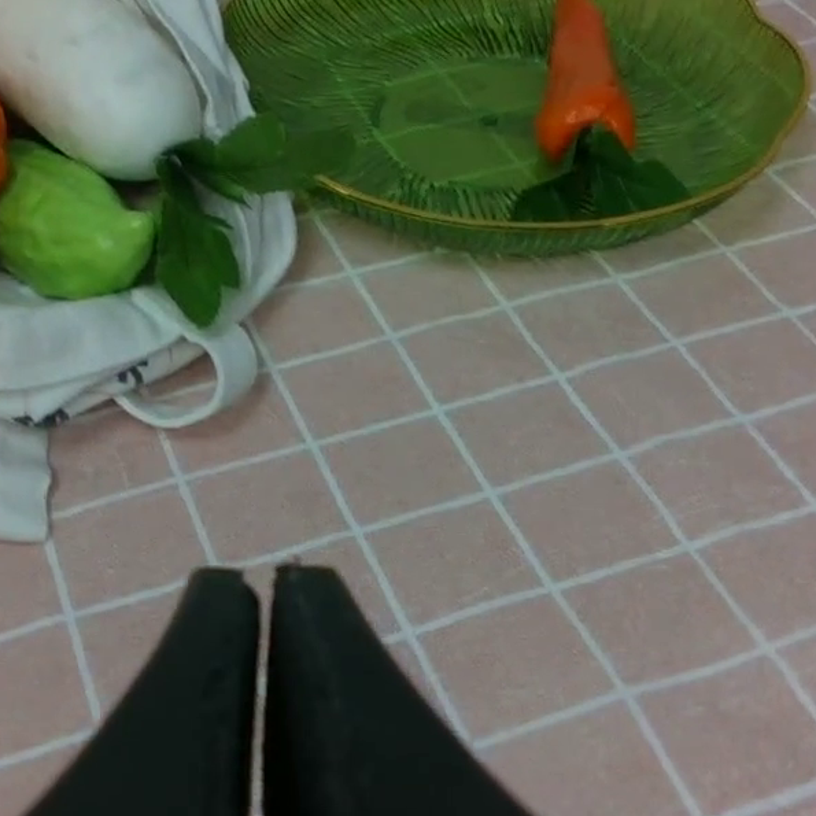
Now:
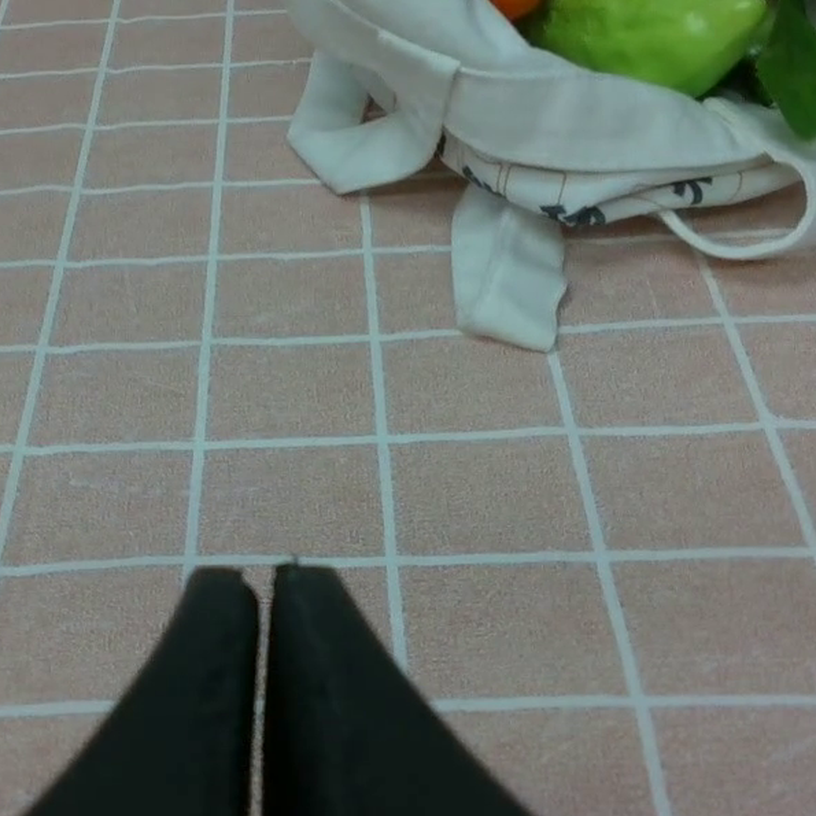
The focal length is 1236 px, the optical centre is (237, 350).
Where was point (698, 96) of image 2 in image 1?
[124, 290]
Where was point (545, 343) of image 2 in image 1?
[39, 534]
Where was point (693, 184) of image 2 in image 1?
[132, 370]
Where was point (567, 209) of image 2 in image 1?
[33, 417]
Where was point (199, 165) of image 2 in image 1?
out of view
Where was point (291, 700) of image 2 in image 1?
on the gripper
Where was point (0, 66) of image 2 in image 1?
out of view
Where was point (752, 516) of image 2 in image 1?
hidden
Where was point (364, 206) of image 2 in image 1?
out of view
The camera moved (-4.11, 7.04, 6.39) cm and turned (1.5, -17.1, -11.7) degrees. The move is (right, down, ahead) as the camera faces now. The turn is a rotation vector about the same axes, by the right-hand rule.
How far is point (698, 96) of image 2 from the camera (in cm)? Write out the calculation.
In image 1: (124, 290)
Lens distortion: small
Corrected for the turn = (124, 290) rotated by (-1.5, 17.1, 11.7) degrees = (506, 338)
Parallax in y = 338 − 96 = 242 px
Pixels from centre = 338 − 350 = -12 px
Depth = (focal length × move down − pixels from centre × move ahead) / parallax = (1236 × 7.04 − (-12) × 6.39) / 242 = (8701.44 − (-76.68)) / 242 = 8778.12 / 242 = 36.3 cm
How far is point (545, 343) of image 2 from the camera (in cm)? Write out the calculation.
In image 1: (39, 534)
Lens distortion: small
Corrected for the turn = (39, 534) rotated by (-1.5, 17.1, 11.7) degrees = (371, 560)
Parallax in y = 560 − 343 = 217 px
Pixels from centre = 560 − 350 = 210 px
Depth = (focal length × move down − pixels from centre × move ahead) / parallax = (1236 × 7.04 − 210 × 6.39) / 217 = (8701.44 − 1341.9) / 217 = 7359.54 / 217 = 33.9 cm
